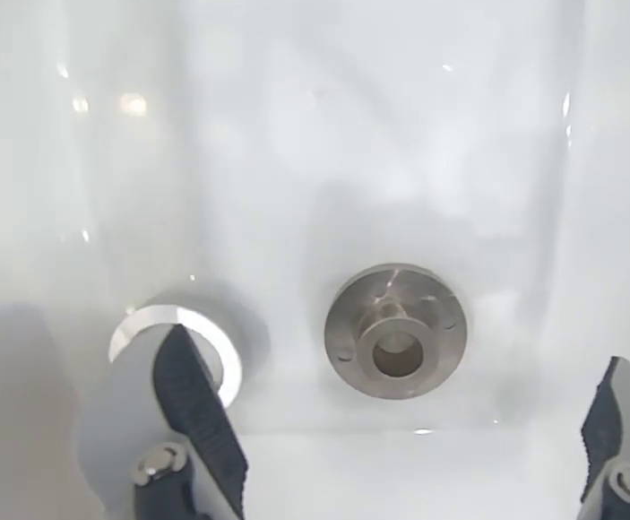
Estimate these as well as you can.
Please report the distance between the lens and the grey flanged metal bushing near (395, 332). [cm] No need to be exact. Return JSON.
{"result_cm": 15}
Distance of the spot at (564, 49) from camera < 30 cm? Return JSON.
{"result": true}
Estimate how far from the lens the spot at (237, 32) is. [cm] No need to be exact. Return JSON.
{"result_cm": 16}
Could you estimate how far the spot at (488, 145) is from the camera in cm? No need to be exact. Return JSON.
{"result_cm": 16}
Need depth of the spot at (448, 43) from the camera. [cm] No need to be exact. Return JSON.
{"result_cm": 15}
What's the spatial distance between the spot at (488, 145) and the grey flanged metal bushing near (395, 332) in cm? No need to be exact. Return JSON.
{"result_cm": 8}
